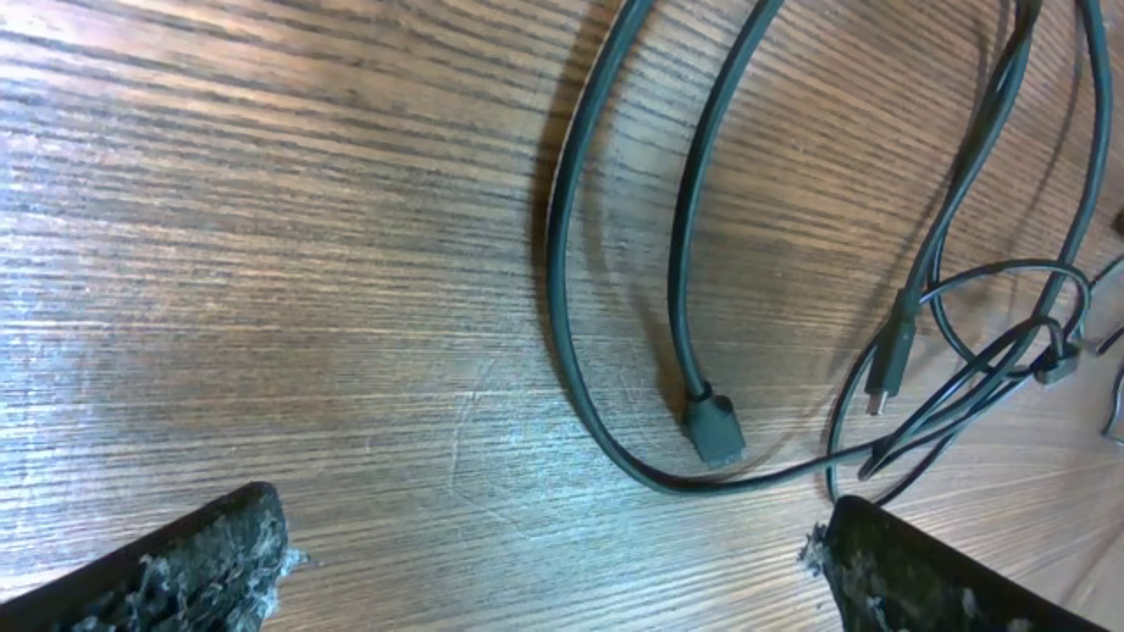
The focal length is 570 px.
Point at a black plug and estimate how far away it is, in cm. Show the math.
Position in the image: (712, 423)
Edge pixels: (689, 435), (737, 417)
Size in pixels = √((737 − 689)² + (435 − 417)²) = 51 px
Actual size ≈ 1.4 cm
Depth = focal length × actual size / size in pixels = 570 × 1.4 / 51 = 15.6 cm
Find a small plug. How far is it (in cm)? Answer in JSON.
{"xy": [900, 330], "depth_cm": 18.1}
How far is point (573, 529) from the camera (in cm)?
16.8
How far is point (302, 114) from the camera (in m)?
0.09
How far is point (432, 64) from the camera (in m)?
0.09
